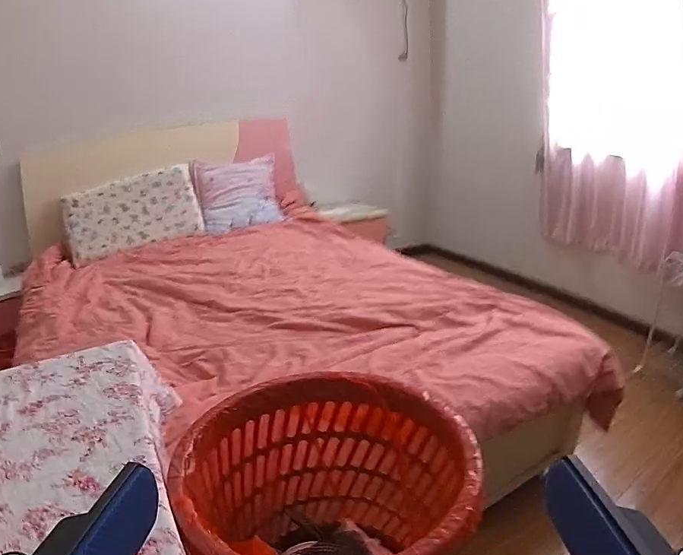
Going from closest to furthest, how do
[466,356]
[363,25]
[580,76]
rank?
[466,356] < [580,76] < [363,25]

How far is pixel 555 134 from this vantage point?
7.518ft

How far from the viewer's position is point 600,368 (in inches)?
41.52

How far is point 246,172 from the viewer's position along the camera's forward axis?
237.9 cm

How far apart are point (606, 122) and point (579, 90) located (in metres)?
0.235

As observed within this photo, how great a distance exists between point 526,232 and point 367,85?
1.342 metres

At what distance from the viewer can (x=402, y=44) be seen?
2857 mm

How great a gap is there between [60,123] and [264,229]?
120.0 centimetres

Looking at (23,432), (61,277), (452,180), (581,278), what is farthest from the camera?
(452,180)

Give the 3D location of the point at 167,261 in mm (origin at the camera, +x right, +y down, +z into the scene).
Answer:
(-715, -76, 1841)

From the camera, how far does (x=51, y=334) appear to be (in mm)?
1206

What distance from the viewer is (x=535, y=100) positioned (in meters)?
2.398

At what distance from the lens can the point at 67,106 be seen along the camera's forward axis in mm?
1933

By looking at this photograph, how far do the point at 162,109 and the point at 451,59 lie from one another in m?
1.846

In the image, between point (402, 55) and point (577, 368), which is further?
point (402, 55)

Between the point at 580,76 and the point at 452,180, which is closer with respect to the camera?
the point at 580,76

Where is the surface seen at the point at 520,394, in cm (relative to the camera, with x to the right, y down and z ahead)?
(37.1, 23.8, 90.1)

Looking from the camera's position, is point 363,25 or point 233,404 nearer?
point 233,404

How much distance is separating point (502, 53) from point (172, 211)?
82.18 inches

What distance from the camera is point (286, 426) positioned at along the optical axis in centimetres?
49.9

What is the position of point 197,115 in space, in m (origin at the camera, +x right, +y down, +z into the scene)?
(-0.763, -0.877, 2.316)

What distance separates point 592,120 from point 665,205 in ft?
1.920

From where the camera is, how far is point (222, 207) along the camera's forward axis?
7.375 ft
